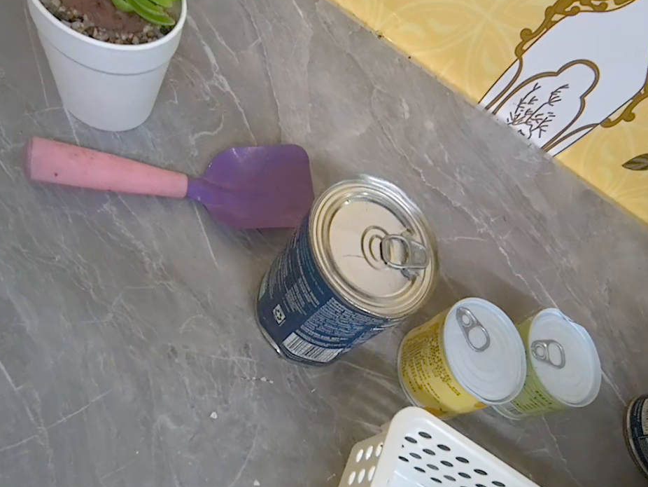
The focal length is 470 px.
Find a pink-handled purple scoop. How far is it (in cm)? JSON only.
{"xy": [174, 181], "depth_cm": 33.7}
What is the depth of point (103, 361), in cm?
29.7
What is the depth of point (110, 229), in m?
0.326
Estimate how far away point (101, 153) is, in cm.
31.2
